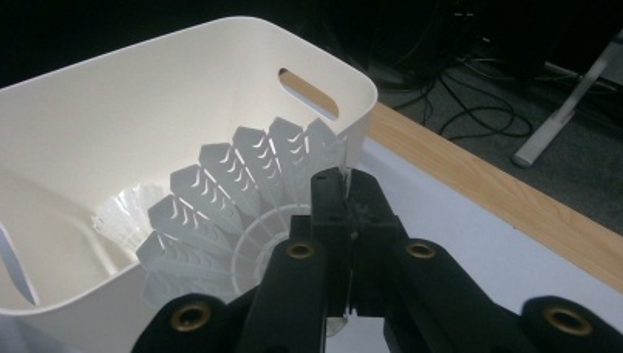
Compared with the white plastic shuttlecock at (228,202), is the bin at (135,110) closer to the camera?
No.

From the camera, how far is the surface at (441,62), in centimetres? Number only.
166.4

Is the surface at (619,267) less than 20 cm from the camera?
No.

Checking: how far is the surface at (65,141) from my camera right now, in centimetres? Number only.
27.4

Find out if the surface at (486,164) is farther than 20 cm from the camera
Yes.

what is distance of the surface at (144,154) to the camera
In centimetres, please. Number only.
33.7

